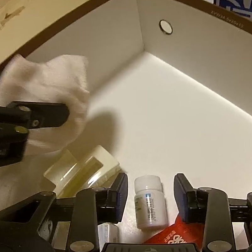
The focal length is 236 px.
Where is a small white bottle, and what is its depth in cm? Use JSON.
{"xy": [149, 202], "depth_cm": 18.7}
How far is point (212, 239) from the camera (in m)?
0.061
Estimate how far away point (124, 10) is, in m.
0.240
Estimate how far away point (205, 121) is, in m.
0.246
